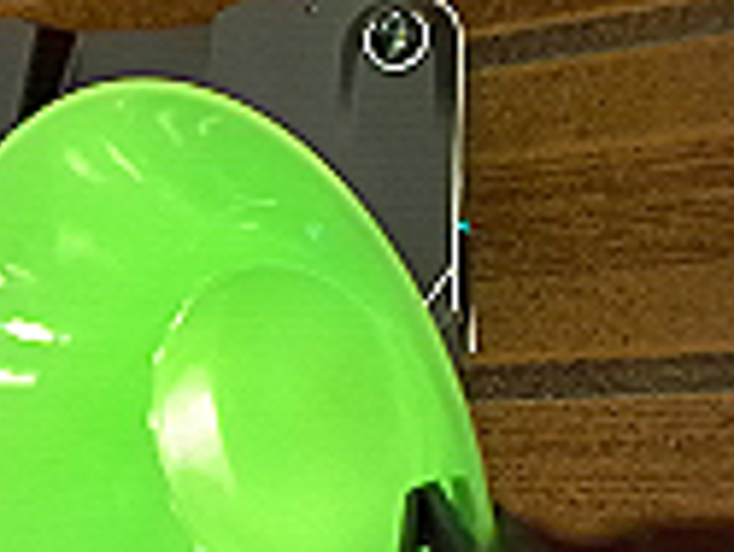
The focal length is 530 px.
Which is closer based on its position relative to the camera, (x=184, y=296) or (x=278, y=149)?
(x=278, y=149)

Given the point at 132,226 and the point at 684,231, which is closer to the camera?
the point at 132,226

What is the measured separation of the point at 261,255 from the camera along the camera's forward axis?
16.9 cm

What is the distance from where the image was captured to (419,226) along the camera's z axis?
0.420 metres

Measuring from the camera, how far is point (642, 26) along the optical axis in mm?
669

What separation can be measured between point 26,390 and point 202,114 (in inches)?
4.50

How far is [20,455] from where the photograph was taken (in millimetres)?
174

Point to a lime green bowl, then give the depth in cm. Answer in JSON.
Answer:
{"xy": [184, 331], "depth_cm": 18.4}

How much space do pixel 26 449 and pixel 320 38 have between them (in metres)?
0.404

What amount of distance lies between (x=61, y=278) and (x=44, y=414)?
4.6cm

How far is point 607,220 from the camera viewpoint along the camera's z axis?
662 mm

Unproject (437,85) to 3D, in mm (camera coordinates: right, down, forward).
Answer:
(59, -160, 443)

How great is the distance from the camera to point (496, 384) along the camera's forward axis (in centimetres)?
67.4

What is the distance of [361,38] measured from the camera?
46.0 centimetres

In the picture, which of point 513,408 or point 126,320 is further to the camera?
point 513,408

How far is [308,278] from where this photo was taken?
165 mm

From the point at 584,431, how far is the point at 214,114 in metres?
0.647

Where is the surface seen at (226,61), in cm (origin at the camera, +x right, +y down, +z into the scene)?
(-13.2, -20.1, 49.6)
